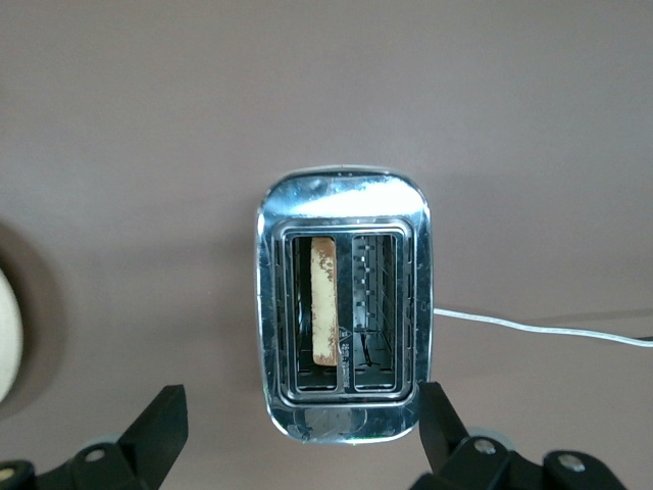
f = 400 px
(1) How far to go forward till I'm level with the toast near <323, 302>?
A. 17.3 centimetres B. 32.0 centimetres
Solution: A.
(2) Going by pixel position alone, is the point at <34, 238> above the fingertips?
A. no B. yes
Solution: B.
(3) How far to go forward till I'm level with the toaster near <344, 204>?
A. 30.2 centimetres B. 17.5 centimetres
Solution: B.
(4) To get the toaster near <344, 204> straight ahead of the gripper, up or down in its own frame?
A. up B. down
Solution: A.
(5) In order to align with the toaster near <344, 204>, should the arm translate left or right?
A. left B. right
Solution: B.
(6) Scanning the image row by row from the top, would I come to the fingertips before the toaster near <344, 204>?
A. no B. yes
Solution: A.
